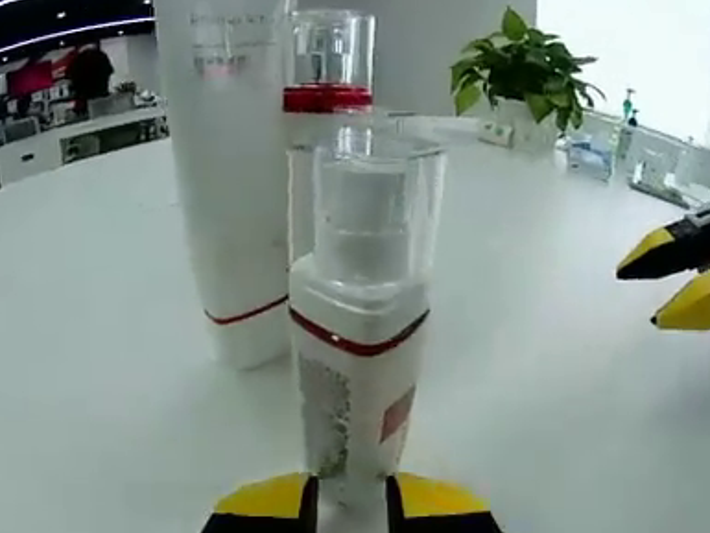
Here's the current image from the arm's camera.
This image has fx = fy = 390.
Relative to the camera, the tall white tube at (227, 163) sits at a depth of fourteen centimetres.
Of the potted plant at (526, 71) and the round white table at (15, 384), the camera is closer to the round white table.
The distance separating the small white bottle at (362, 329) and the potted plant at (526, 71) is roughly ninety-nine centimetres.
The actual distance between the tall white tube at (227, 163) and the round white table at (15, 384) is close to eighteen centimetres.
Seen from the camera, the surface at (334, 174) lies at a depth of seven centimetres.
